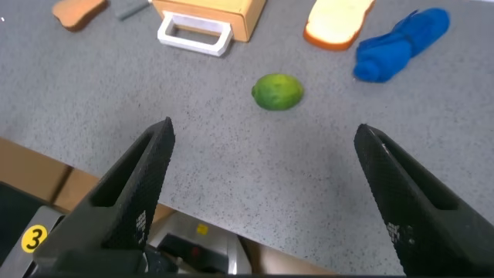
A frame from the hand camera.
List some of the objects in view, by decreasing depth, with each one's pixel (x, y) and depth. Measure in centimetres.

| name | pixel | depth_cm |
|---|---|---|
| bread slice | [331, 25] | 47.4 |
| green lime | [273, 91] | 40.8 |
| blue cloth | [378, 59] | 40.4 |

